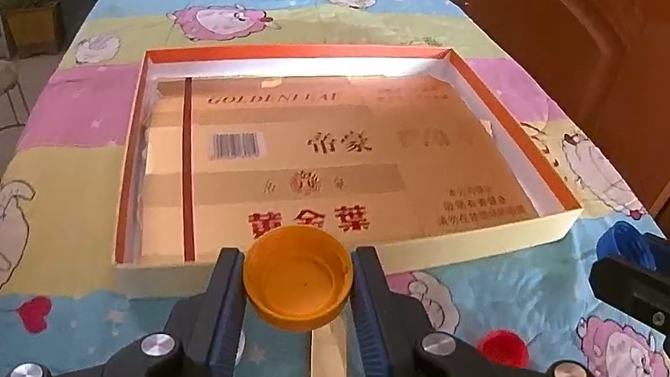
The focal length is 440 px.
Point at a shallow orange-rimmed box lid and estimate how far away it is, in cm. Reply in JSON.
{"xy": [132, 147], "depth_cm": 28.4}
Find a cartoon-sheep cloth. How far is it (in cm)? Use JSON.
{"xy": [75, 90], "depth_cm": 36.5}
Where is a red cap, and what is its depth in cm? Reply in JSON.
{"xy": [506, 347], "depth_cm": 20.7}
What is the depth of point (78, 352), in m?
0.189
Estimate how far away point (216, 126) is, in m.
0.339
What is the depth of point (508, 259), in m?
0.263
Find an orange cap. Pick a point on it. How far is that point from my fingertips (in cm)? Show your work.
Where the fingertips would meet: pixel (299, 261), depth ≈ 13.1 cm
Orange cap: pixel (299, 285), depth ≈ 11.0 cm
Forward = object depth − fingertip depth = 11.0 − 13.1 = -2.1 cm
Right of the fingertips ≈ 0.0 cm
Down from the fingertips ≈ 0.1 cm
Total distance = √(forward² + right² + down²) = √((-2.1)² + 0.0² + 0.1²) = 2.1 cm
